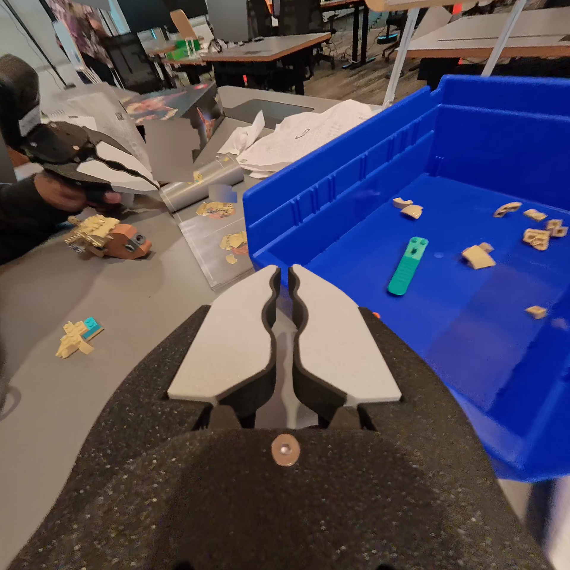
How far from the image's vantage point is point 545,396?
0.386 feet

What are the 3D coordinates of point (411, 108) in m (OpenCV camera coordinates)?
(0.132, -0.184, 0.250)

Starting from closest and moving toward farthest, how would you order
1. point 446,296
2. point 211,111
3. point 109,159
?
point 446,296, point 109,159, point 211,111

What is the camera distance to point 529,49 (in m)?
0.992

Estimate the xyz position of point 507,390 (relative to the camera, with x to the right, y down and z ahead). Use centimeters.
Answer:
(14.3, 6.8, 15.4)

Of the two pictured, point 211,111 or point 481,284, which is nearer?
point 481,284

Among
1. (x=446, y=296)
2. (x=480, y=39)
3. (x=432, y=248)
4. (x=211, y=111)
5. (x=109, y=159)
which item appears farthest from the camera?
(x=480, y=39)

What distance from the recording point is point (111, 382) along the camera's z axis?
0.213m

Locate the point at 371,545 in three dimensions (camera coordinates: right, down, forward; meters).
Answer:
(0.014, 0.042, 0.039)

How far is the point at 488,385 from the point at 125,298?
0.345 meters

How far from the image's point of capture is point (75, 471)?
50mm

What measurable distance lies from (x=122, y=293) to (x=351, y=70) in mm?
5129

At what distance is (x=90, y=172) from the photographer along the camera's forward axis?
316 mm

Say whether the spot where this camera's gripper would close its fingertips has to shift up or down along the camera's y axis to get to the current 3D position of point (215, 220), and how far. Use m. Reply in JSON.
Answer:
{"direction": "up", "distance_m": 0.081}

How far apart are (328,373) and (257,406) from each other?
2.5 cm

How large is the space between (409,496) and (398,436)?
13 mm

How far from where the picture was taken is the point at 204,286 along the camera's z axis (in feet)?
0.878

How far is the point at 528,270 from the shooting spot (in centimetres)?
21.2

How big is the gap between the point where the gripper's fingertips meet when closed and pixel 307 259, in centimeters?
11.7

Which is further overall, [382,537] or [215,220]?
[215,220]

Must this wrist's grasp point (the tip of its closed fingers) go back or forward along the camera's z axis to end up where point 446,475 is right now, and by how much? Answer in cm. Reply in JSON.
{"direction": "back", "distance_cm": 9.4}

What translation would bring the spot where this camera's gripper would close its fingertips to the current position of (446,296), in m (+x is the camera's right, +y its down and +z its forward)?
(0.142, 0.019, 0.066)

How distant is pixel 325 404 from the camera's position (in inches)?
2.74

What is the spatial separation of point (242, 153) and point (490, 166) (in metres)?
0.367

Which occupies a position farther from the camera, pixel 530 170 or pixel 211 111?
pixel 211 111

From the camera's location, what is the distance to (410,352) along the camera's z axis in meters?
0.077

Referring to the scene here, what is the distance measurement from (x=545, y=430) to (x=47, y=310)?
17.22 inches
